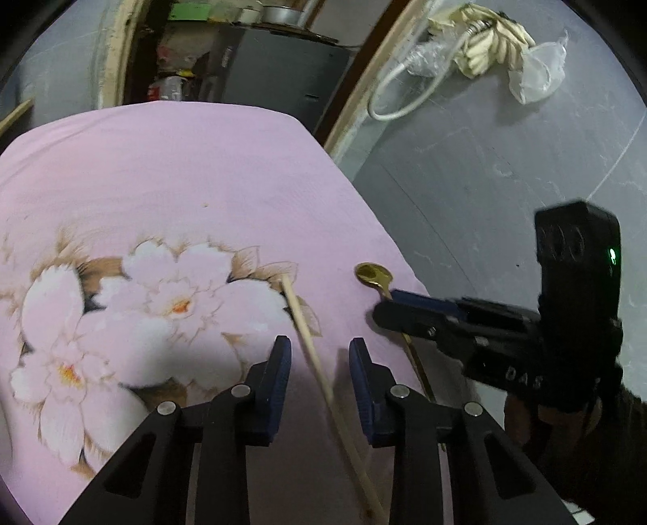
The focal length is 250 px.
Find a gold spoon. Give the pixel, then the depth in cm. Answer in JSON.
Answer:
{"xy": [373, 275], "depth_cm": 17.8}

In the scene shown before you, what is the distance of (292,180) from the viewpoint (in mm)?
211

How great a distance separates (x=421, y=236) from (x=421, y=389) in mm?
635

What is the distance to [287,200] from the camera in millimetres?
192

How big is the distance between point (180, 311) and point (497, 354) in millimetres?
152

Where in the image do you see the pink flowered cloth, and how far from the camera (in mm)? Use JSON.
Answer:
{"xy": [182, 182], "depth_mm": 154}

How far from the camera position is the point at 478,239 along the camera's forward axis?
0.539 metres

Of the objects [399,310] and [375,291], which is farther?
[375,291]

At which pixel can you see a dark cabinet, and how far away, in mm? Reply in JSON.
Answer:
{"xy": [283, 73], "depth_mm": 705}

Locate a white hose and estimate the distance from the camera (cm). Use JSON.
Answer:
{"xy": [396, 89], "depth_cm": 56.0}

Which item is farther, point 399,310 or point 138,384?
point 399,310

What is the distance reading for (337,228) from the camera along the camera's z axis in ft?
0.651

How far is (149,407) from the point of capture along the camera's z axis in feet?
0.252

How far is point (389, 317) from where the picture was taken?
0.480ft

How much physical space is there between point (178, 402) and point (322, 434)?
0.068 metres

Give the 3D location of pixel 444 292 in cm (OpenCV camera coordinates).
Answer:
(36.1, 3.3, 65.7)

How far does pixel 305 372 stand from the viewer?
0.119 meters

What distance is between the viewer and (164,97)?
0.861 metres

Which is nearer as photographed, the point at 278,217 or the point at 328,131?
the point at 278,217

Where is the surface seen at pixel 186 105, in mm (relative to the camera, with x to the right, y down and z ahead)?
(-165, -217, 216)

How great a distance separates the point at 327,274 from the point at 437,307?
0.254 feet

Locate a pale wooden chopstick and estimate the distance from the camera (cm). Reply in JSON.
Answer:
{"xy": [311, 351], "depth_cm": 12.5}
